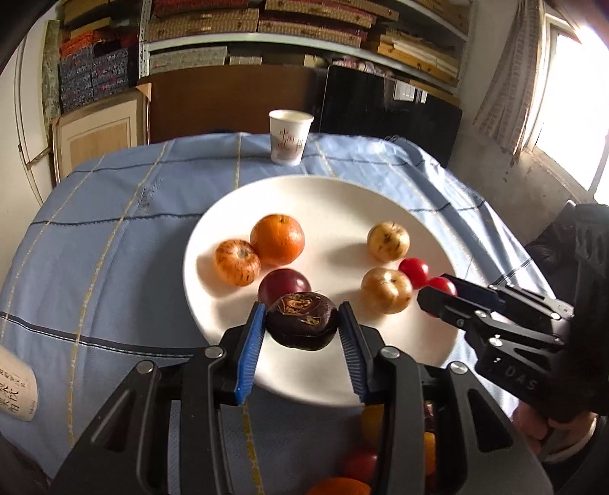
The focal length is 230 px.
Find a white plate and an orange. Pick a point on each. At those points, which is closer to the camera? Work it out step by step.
White plate: at (335, 212), depth ≈ 28.4 cm
Orange: at (278, 238), depth ≈ 19.0 cm
Comparison: 19.0 < 28.4
Closer: orange
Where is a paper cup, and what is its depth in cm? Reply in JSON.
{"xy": [290, 126], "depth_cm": 32.5}
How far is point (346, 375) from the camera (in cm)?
14.7
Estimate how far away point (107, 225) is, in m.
0.23
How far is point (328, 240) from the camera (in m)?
0.25
